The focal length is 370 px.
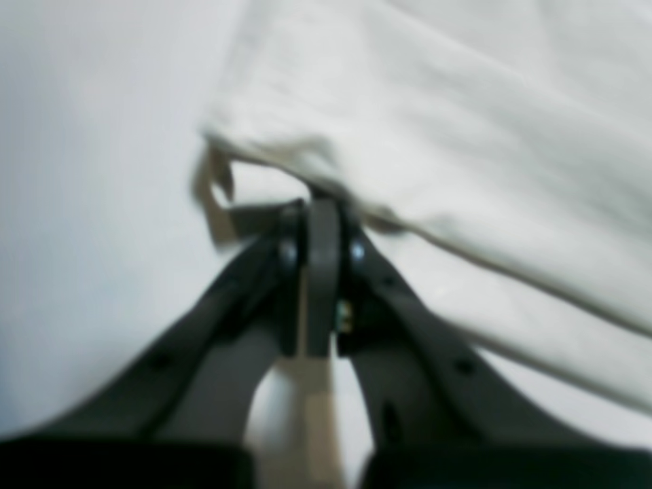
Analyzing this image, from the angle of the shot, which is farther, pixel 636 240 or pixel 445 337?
pixel 636 240

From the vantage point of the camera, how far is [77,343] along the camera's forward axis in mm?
122

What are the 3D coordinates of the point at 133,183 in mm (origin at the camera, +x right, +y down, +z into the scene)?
(-62, -20, 117)

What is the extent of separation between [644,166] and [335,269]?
115 millimetres

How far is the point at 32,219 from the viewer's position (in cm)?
11.6

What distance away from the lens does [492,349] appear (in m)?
0.14

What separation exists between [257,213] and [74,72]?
72mm

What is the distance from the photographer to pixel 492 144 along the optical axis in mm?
129

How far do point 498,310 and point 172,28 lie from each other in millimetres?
143

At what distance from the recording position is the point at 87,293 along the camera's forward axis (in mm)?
120

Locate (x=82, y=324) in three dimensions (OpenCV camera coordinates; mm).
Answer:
(-83, 27, 121)

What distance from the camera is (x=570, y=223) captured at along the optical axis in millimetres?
133

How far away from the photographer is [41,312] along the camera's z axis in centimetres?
12.0

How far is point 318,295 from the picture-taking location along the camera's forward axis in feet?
0.33

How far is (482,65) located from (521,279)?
0.07 metres

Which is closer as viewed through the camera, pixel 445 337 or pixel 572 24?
pixel 445 337

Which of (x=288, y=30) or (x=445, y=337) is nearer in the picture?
(x=445, y=337)

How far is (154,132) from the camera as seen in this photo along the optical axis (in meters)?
0.12

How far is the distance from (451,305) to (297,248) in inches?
2.35

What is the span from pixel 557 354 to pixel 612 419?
35 mm

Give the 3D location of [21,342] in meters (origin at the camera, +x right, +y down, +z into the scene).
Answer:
(-0.104, 0.034, 0.120)
